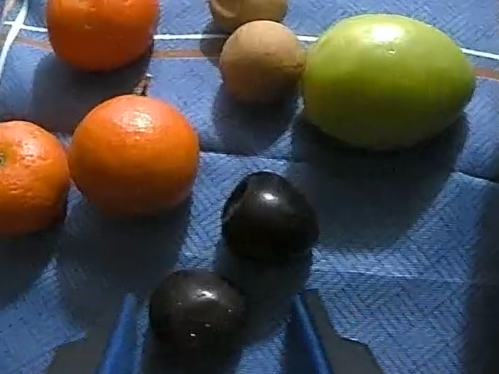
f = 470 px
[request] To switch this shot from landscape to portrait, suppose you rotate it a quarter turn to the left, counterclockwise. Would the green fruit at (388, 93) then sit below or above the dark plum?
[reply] Above.
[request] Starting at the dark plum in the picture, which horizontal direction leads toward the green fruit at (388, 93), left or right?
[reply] Right.
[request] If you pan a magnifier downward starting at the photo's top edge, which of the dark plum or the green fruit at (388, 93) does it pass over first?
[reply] The green fruit.
